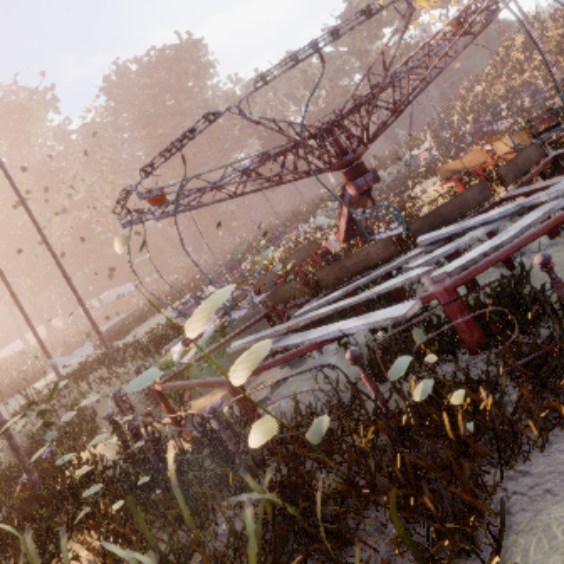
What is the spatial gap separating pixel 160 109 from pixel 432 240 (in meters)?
66.2

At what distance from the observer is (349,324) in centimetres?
669

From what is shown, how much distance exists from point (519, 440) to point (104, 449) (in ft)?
28.7

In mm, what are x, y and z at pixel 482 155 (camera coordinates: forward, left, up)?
(13562, -4862, 3216)

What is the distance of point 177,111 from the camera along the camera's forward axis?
66.5m

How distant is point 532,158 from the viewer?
965cm

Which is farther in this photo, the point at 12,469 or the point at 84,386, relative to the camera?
the point at 84,386

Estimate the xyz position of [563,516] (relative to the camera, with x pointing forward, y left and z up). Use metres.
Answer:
(3.90, -1.76, -1.45)

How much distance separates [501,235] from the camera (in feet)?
22.2

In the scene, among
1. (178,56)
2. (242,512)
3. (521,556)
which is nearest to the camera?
(521,556)

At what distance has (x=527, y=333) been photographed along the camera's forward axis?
6.03m

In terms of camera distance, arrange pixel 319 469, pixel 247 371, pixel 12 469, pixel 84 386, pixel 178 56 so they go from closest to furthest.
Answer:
pixel 247 371 → pixel 319 469 → pixel 12 469 → pixel 84 386 → pixel 178 56

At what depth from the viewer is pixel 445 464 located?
4760mm

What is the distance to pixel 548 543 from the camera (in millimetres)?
3802

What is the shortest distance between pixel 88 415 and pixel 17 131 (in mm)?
60223

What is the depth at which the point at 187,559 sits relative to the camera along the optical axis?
18.0 ft

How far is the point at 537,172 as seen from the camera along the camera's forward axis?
9512 mm

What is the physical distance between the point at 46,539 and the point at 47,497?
117cm

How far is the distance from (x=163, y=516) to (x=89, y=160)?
72075mm

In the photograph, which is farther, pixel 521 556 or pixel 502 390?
pixel 502 390

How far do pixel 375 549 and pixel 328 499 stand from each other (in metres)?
0.58

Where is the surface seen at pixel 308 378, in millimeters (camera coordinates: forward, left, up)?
(8762, -346, -1437)

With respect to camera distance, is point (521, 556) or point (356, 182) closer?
point (521, 556)
